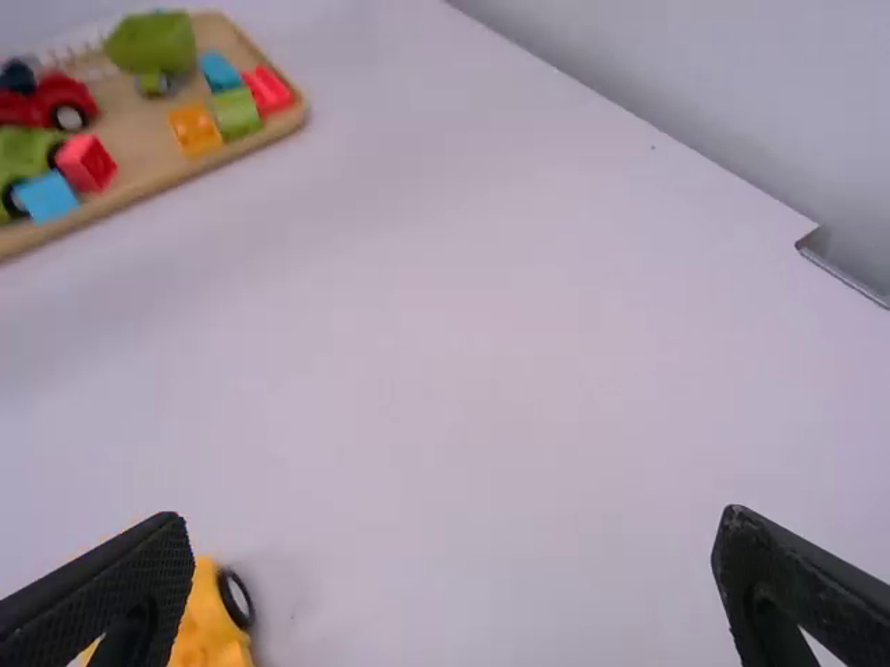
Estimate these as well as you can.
Sweeping your eyes across from the right edge, would the yellow car be seen after or before the midpoint?
Answer:
after
If the yellow car and the small yellow block at (196, 132) were slid sideways until both sat on one line of sight from the camera, which would be hidden behind the other, the small yellow block at (196, 132) or the yellow car?
Answer:
the small yellow block
If the robot turns its camera a little to the right, does the yellow car move toward the middle of the view?
Answer:
no
If the gripper needs to reach the small yellow block at (196, 132), does it go left or right from the camera's viewpoint?
Answer:
left
